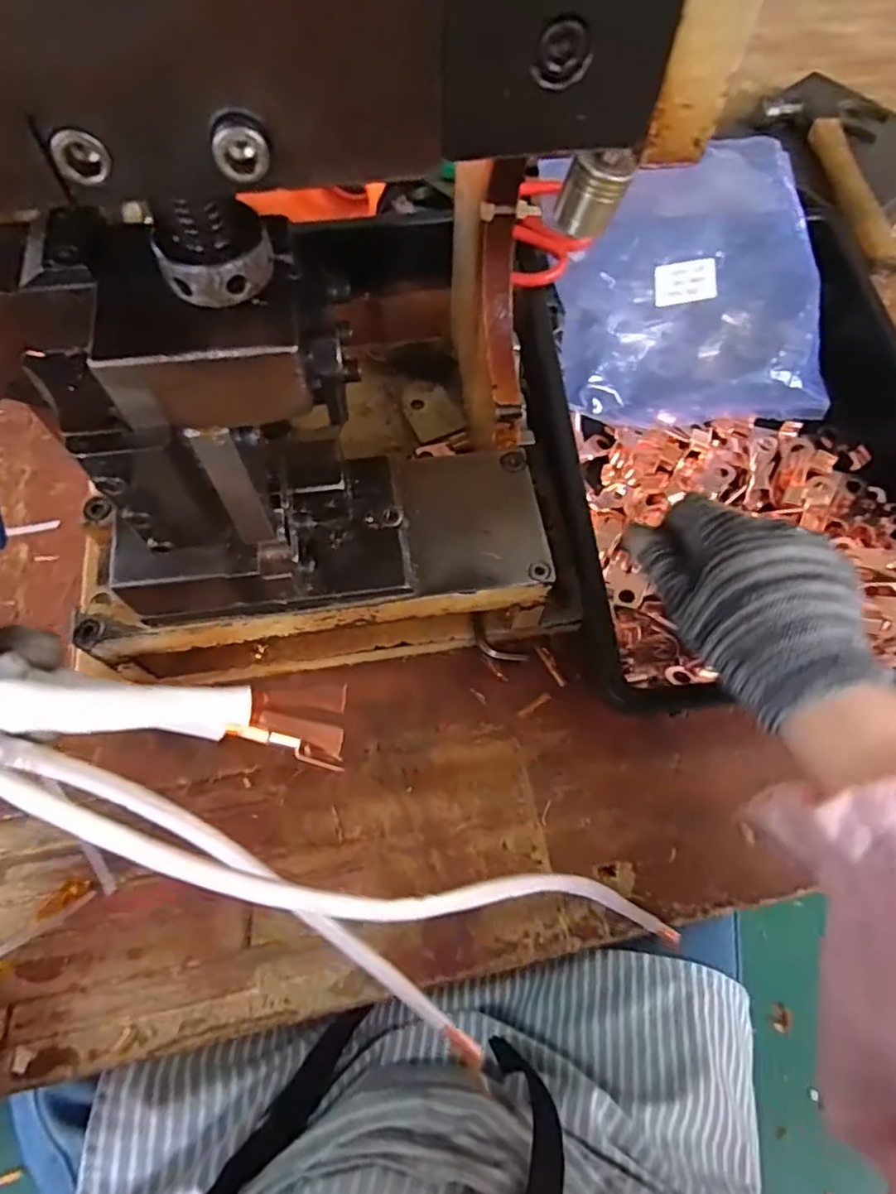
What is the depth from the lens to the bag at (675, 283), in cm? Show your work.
Edges: (713, 142), (713, 420)
Actual span across the view ≈ 20.9 cm
Span in pixels = 420 − 142 = 278 px
Focal length ≈ 630 px
Depth = focal length × actual span / span in pixels = 630 × 20.9 / 278 = 47.4 cm
